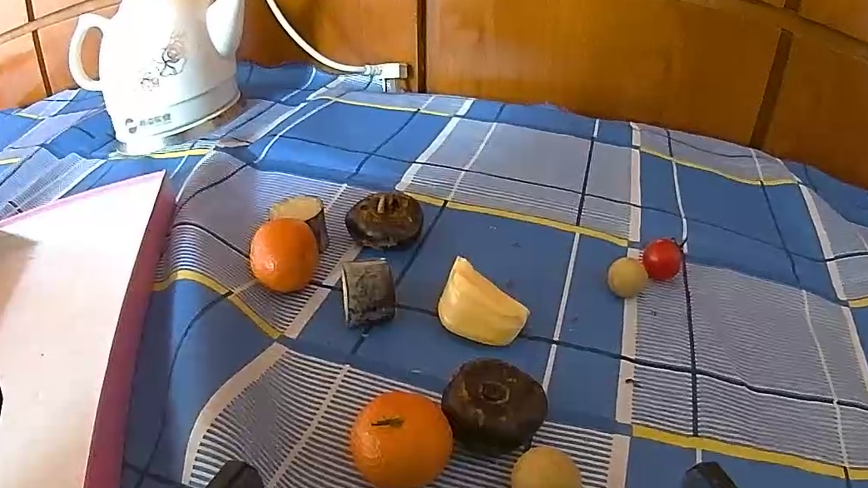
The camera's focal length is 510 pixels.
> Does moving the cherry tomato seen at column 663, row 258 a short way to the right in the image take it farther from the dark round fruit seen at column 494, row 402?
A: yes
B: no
A: yes
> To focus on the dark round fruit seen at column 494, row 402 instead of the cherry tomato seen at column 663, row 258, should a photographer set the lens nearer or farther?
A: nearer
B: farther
A: nearer
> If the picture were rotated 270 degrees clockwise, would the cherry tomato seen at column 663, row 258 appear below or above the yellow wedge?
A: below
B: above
B: above
